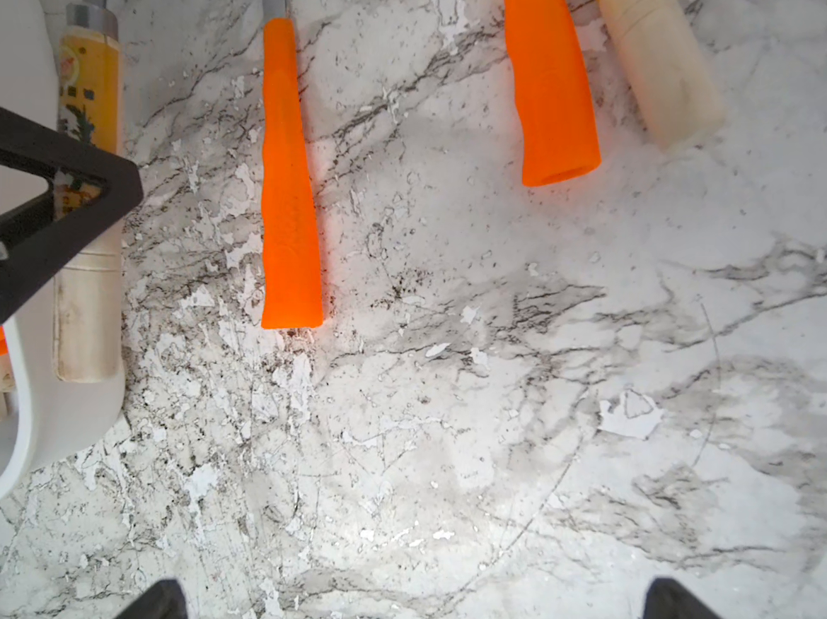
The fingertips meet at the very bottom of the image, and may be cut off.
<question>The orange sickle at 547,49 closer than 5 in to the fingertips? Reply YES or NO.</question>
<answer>NO</answer>
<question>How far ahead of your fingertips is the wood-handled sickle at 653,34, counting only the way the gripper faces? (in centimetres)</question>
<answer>Around 13.8 cm</answer>
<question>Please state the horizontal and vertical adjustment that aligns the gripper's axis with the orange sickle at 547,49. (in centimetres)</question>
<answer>Right: 5.7 cm, up: 10.0 cm</answer>
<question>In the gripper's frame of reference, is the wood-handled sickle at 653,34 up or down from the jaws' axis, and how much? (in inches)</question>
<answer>Up: 4.1 in</answer>
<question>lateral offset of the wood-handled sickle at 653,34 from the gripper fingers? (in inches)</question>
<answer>Right: 3.5 in</answer>
